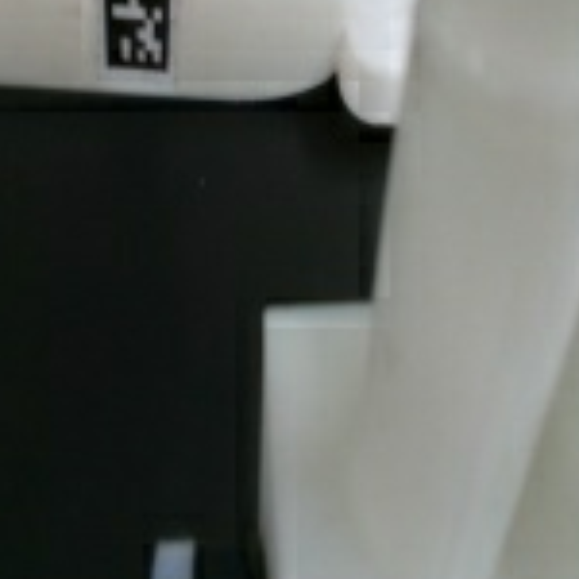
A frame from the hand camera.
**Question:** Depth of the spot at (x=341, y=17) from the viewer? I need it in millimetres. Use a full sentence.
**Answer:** The z-distance from the camera to the spot at (x=341, y=17) is 200 millimetres.

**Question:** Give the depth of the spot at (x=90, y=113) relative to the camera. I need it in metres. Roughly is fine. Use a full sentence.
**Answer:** Measured from the camera, the spot at (x=90, y=113) is 0.19 metres away.

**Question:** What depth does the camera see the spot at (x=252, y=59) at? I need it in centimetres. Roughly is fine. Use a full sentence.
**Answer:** The estimated depth of the spot at (x=252, y=59) from the camera is 20 centimetres.

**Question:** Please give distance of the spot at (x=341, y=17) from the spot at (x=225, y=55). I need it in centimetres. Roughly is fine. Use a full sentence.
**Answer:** The vector from the spot at (x=341, y=17) to the spot at (x=225, y=55) has a length of 4 centimetres.

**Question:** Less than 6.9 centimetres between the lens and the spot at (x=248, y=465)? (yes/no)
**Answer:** no

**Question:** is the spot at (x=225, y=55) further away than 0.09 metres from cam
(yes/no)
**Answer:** yes

